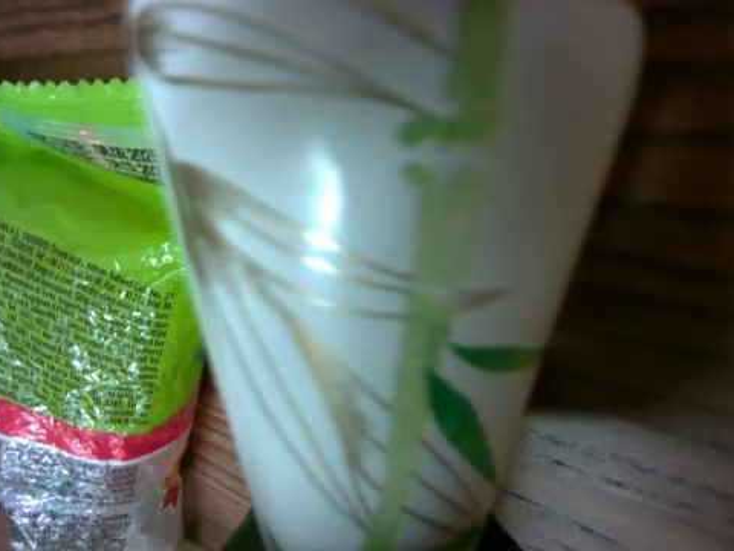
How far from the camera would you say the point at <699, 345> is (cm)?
7.9 cm
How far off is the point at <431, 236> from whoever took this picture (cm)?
7.3 cm
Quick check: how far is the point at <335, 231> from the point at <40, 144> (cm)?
7.1 cm
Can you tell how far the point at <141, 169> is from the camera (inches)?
3.7 in
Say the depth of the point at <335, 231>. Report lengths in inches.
2.8 in
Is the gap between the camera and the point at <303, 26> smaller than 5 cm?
no
